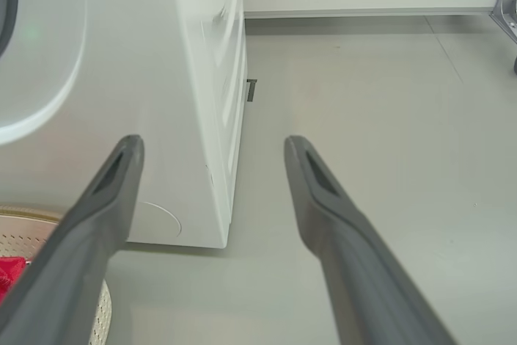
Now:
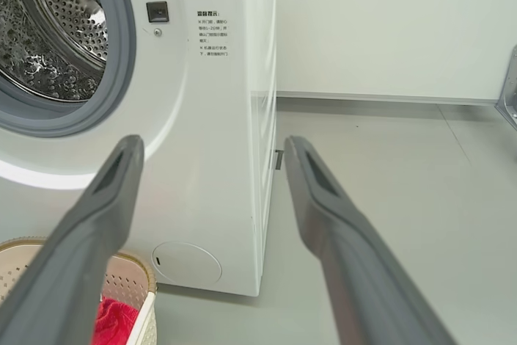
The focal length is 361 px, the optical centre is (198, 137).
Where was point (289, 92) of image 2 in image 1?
[260, 12]
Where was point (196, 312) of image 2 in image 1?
[157, 270]
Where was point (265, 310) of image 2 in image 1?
[235, 261]
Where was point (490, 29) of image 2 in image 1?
out of view
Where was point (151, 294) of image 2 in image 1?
hidden
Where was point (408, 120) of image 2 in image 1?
[394, 36]
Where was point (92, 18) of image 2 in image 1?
out of view
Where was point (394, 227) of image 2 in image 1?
[377, 159]
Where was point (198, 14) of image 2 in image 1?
out of view
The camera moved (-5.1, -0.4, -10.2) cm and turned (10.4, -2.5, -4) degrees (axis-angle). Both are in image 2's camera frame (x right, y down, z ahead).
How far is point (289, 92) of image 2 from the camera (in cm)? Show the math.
In image 1: (260, 12)
Lens distortion: small
With the camera's turn undone = (260, 12) rotated by (-10.4, 2.5, 4) degrees = (279, 86)
Disparity in x = 279 − 289 = -10 px
Pixels from centre = 279 − 198 = 81 px
Depth = (focal length × move right − pixels from centre × move ahead) / disparity = (361 × (-5.1) − 81 × (-10.2)) / (-10) = (-1841.1 − (-826.2)) / (-10) = -1014.9 / (-10) = 101.5 cm
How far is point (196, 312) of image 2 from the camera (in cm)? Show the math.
In image 1: (157, 270)
Lens distortion: small
With the camera's turn undone = (157, 270) rotated by (-10.4, 2.5, 4) degrees = (158, 347)
Disparity in x = 158 − 196 = -38 px
Pixels from centre = 158 − 198 = -40 px
Depth = (focal length × move right − pixels from centre × move ahead) / disparity = (361 × (-5.1) − (-40) × (-10.2)) / (-38) = (-1841.1 − 408) / (-38) = -2249.1 / (-38) = 59.2 cm
